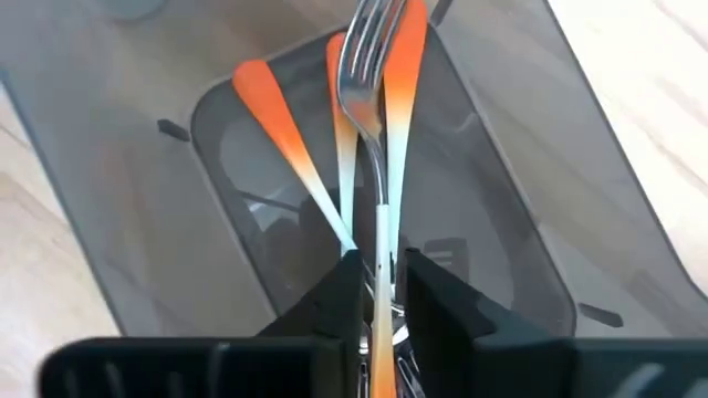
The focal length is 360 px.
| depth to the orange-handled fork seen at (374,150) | 14.6 cm |
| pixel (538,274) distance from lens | 16.3 cm |
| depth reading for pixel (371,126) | 14.8 cm |
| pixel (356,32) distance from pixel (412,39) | 2.4 cm |
